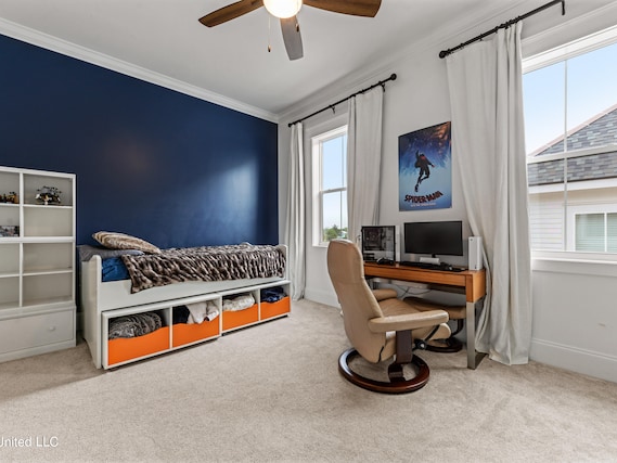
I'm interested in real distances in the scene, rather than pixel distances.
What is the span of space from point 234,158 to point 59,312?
8.68ft

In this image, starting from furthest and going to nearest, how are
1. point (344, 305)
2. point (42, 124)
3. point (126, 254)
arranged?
point (42, 124)
point (126, 254)
point (344, 305)

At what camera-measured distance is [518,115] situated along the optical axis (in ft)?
7.23

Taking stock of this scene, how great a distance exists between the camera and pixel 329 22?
253 centimetres

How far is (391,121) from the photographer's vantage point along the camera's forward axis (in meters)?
3.15

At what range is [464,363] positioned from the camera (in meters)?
2.20

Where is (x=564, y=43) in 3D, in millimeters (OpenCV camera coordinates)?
(1866, -1367, 2091)

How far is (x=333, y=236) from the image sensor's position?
4.08 m

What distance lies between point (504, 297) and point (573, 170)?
3.55 ft

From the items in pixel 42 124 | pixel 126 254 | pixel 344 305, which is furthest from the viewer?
pixel 42 124

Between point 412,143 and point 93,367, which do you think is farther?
point 412,143

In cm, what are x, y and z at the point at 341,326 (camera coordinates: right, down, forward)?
(35, 101, 304)

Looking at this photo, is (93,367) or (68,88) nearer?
(93,367)

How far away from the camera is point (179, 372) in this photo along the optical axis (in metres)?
2.11

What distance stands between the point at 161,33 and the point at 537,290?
3934 mm

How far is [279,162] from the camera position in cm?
470

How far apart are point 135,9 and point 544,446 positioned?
3.97 meters

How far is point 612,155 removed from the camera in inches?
79.4

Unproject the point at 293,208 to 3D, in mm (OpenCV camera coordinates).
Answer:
(-220, -338, 4271)

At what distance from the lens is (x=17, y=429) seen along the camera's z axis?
4.92 ft

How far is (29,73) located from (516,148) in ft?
14.1

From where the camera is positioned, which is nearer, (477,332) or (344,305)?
(344,305)

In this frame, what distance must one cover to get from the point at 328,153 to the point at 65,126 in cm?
297
